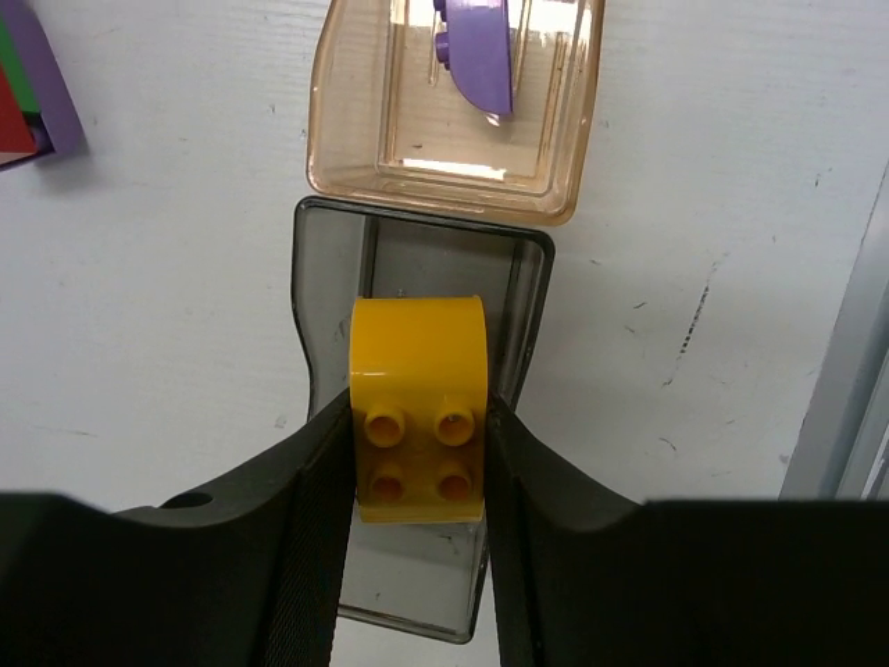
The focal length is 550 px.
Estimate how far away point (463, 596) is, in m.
0.215
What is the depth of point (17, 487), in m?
0.304
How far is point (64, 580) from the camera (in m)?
0.038
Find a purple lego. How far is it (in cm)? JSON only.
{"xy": [474, 45], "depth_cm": 17.3}
